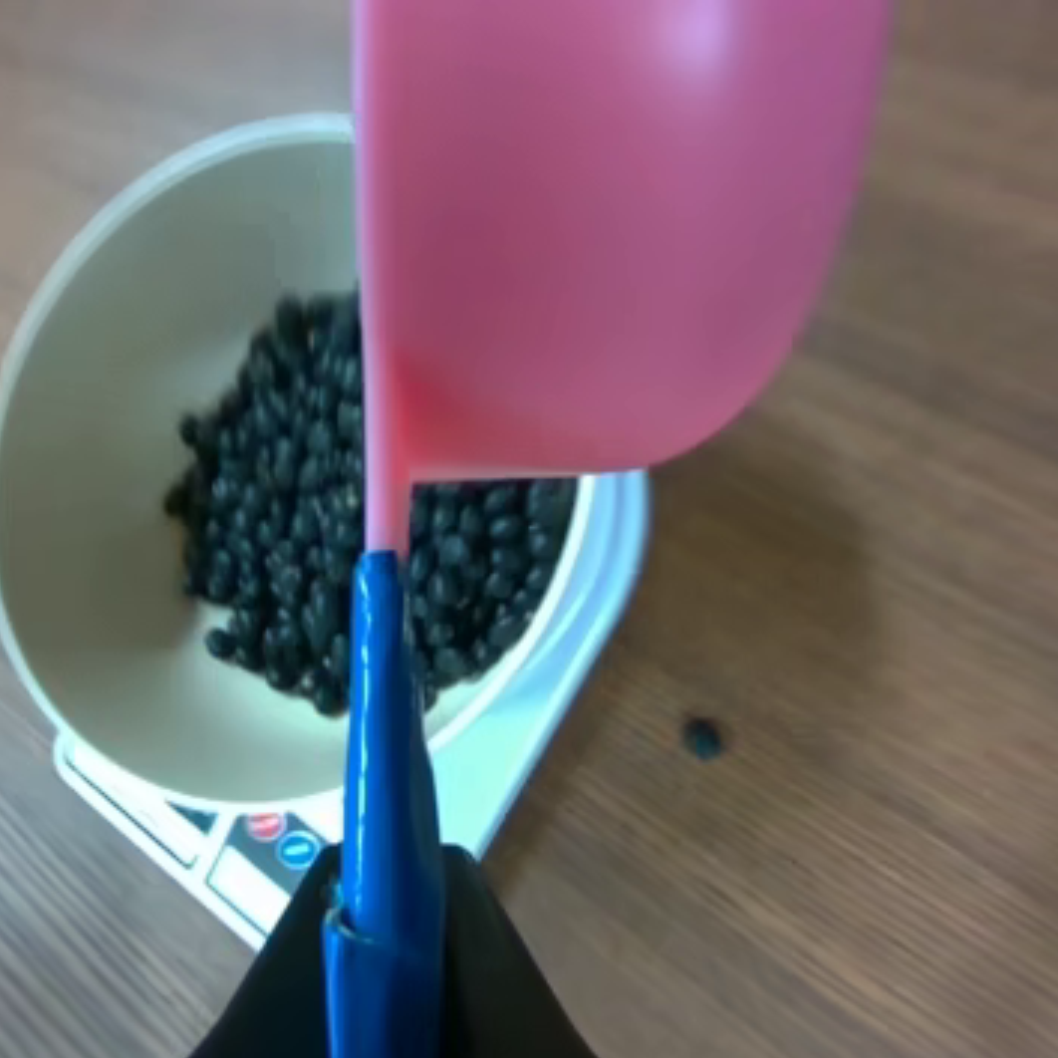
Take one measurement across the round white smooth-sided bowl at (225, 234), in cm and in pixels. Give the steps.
Real size ≈ 16.4 cm
Edges: (158, 789), (170, 158)
Size in the image = √((170 − 158)² + (789 − 158)²) = 631 px
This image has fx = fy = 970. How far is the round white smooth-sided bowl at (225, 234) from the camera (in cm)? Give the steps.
Depth = focal length × real size / size in the image = 970 × 16.4 / 631 = 25.2 cm
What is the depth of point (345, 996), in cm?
6.5
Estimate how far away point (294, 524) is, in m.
0.279
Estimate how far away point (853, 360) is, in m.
0.279
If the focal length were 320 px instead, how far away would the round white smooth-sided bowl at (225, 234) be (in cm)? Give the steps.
Depth = focal length × real size / size in the image = 320 × 16.4 / 631 = 8.3 cm
